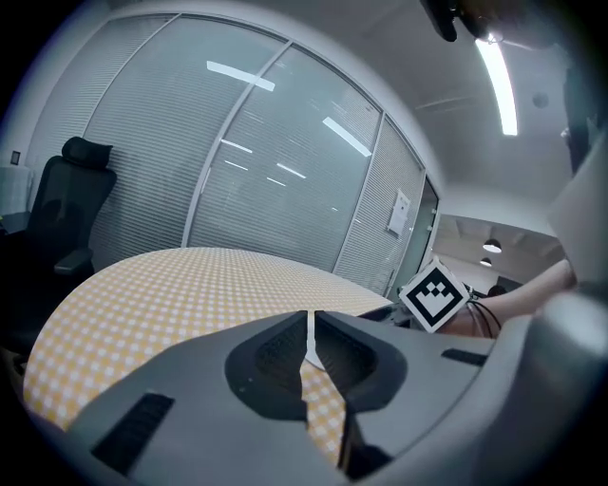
Tell me the distance from the viewpoint to the spot at pixel column 290, row 250. (in millimetres) Digits only.
972
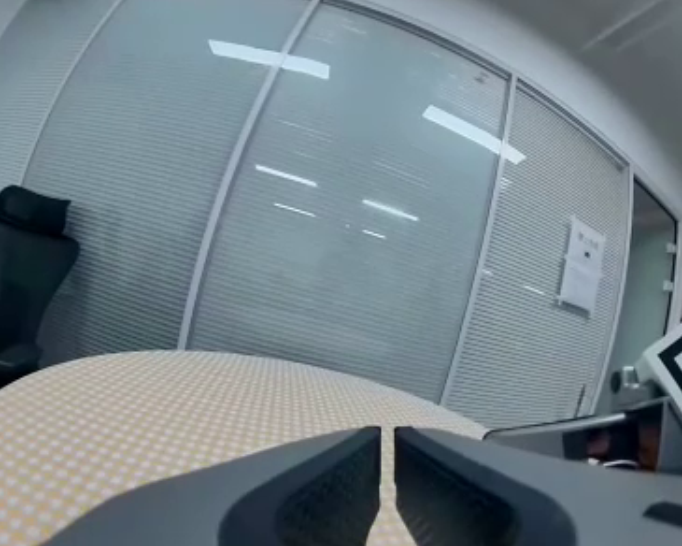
Tell me the distance from the viewpoint to the spot at pixel column 522, row 270. (in millimetres) Digits only.
1151
